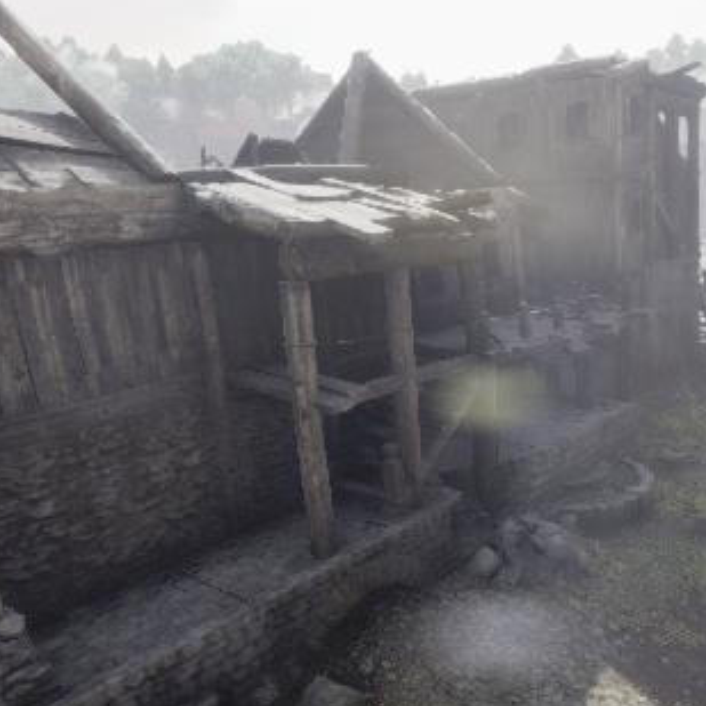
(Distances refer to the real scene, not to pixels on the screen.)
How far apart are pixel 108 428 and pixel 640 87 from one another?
18542mm

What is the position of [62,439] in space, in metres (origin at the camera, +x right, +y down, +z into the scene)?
(-4.06, 1.36, 11.47)

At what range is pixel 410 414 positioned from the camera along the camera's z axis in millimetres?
13436

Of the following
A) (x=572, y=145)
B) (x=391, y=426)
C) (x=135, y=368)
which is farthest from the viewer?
(x=572, y=145)

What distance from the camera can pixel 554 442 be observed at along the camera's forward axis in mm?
16237

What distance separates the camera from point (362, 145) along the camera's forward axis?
72.5 feet

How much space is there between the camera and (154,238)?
1242cm

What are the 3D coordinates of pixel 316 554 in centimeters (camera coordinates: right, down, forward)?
(-59, 338, 1217)

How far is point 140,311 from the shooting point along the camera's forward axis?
12393 millimetres

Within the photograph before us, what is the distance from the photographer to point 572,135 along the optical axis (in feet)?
75.2

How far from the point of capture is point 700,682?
10.7 metres

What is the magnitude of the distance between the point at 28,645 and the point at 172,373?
4.94 meters

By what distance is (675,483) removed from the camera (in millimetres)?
17494

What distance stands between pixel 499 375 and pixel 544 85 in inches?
361

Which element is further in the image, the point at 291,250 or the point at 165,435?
the point at 165,435

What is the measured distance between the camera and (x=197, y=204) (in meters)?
12.4

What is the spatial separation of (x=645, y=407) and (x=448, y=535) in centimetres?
1134

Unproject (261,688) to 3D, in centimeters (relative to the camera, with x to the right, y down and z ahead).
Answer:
(-137, 498, 1055)

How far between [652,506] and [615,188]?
10087 millimetres

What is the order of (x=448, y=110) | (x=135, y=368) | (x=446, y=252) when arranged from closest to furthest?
1. (x=135, y=368)
2. (x=446, y=252)
3. (x=448, y=110)

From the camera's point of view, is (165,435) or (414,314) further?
(414,314)

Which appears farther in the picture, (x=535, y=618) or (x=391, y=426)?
(x=391, y=426)

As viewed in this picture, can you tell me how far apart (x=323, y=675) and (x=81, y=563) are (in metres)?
4.05
